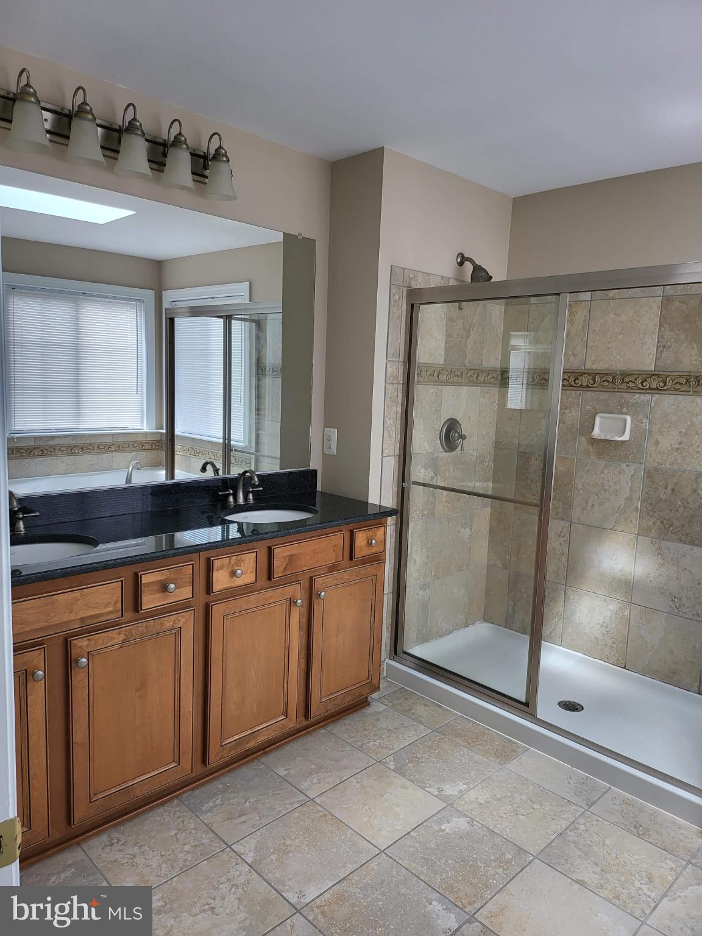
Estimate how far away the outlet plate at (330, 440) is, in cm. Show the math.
Endpoints: (330, 428), (329, 455)
Real span ≈ 13.1 cm
Span in pixels = sqrt((330 - 329)^2 + (455 - 428)^2) = 27 px
Focal length ≈ 650 px
Depth = focal length * real span / span in pixels = 650 * 13.1 / 27 = 315.4 cm
